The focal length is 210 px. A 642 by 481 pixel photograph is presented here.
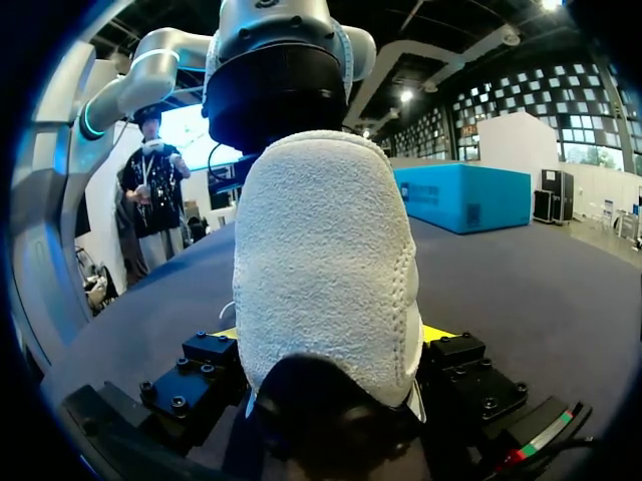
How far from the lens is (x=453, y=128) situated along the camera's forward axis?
15.840 feet

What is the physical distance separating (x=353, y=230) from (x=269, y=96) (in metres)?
0.059

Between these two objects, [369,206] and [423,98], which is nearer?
[369,206]

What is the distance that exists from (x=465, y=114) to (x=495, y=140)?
1.221 m

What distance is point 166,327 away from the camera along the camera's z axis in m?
0.156

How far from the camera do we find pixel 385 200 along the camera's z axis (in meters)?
0.067

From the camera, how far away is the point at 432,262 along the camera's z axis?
10.61 inches

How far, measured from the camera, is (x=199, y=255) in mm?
401

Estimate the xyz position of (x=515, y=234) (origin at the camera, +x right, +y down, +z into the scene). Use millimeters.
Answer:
(388, -25, 331)

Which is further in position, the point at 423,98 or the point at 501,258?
the point at 423,98

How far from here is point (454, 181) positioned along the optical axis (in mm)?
360

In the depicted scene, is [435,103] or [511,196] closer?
[511,196]

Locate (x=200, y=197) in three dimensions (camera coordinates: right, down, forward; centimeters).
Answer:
(-286.3, -103.2, 374.8)

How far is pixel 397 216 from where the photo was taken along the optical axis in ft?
0.223

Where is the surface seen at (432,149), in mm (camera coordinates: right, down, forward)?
(3095, -3057, 5666)

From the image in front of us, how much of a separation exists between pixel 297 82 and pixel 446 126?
22.691 feet

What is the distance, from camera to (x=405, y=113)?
5702 millimetres

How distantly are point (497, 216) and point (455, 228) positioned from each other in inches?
4.85

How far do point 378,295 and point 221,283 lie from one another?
26.4cm

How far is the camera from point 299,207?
6.4cm

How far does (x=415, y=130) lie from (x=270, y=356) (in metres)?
7.588

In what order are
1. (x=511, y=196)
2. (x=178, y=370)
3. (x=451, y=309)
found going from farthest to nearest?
1. (x=511, y=196)
2. (x=451, y=309)
3. (x=178, y=370)

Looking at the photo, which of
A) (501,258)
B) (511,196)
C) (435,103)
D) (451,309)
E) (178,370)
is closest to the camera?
(178,370)
